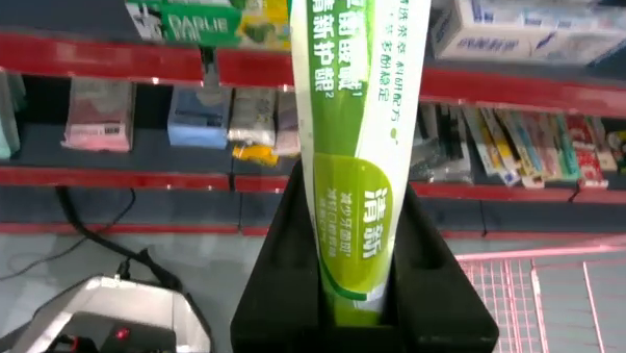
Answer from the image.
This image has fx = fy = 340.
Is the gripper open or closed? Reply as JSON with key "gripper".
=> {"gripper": "closed"}
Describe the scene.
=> A black gripper holds a green-and-white package with Chinese writing in front of store shelves with red edges. Various packaged goods sit on the shelves, including a green and yellow Darlie box at the top. Below, there is a pale floor with a white and black device and cable on the left and a pink wire basket or cart on the right.
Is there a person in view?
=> No, nobody is visible.
Quick one: depth of the surface at column 268, row 129? Reply in plain English.
=> It's 73.1 cm away.
